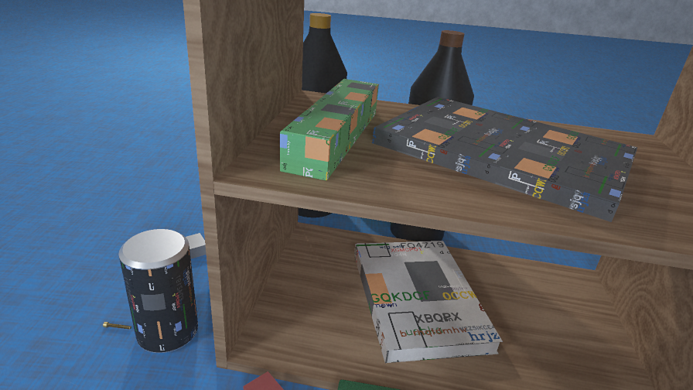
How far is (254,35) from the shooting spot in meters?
0.411

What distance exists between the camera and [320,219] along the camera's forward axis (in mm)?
749

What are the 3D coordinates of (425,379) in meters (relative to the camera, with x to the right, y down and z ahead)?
(0.083, 0.193, 0.471)

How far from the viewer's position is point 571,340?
0.537m

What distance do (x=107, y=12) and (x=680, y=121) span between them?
253.8 cm

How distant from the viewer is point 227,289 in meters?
0.442

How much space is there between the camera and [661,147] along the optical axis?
523 millimetres

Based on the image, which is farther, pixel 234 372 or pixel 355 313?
pixel 355 313

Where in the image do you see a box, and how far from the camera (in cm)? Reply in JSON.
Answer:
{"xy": [327, 129], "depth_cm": 38.6}

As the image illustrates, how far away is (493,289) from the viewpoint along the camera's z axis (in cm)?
60.7

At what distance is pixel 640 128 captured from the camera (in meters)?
1.312

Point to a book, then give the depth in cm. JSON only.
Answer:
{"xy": [514, 153], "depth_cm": 42.6}

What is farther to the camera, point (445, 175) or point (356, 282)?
point (356, 282)

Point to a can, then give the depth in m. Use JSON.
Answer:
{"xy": [160, 289], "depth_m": 0.445}

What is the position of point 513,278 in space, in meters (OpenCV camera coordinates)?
(0.233, 0.116, 0.632)

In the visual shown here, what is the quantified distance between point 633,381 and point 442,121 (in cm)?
35.1

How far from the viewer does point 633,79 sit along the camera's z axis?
6.168ft

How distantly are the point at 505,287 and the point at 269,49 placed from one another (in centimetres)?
43.0

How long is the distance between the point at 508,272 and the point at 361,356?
26.9 cm

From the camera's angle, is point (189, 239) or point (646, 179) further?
point (189, 239)
